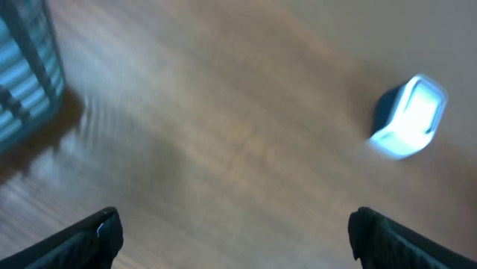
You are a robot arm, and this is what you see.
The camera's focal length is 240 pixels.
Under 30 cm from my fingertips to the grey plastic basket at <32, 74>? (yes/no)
Yes.
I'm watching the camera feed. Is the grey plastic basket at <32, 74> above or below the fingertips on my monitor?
Above.
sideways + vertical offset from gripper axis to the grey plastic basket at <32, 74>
16.7 cm left; 3.1 cm up.
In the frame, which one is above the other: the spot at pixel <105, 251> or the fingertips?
The fingertips.
